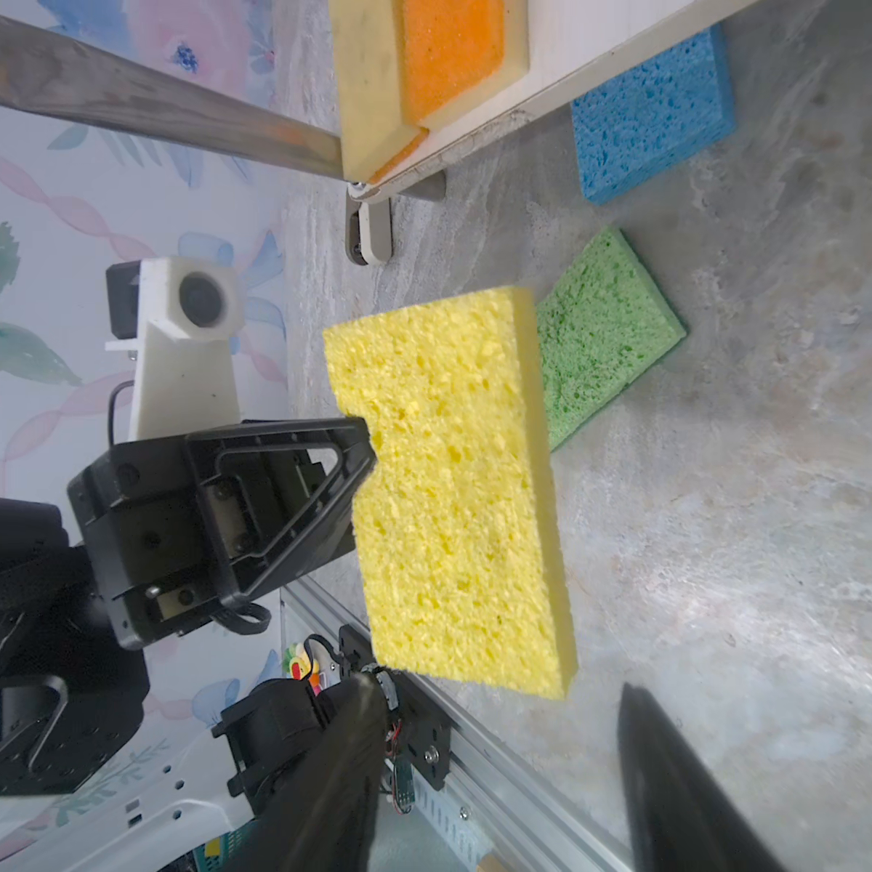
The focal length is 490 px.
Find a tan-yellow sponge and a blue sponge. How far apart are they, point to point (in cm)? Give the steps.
Tan-yellow sponge: pixel (437, 368), depth ≈ 16.0 cm
Blue sponge: pixel (660, 110), depth ≈ 22.9 cm
Gap in the image plane ≈ 15.6 cm
Depth gap = 22.9 - 16.0 = 6.9 cm
Distance = √(gap in the image plane² + depth gap²) = √(15.6² + 6.9²) = 17.1 cm
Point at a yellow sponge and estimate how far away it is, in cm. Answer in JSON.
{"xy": [379, 137], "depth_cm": 27.8}
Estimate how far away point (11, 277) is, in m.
0.493
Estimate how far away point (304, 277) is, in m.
0.575
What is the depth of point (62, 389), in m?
0.530
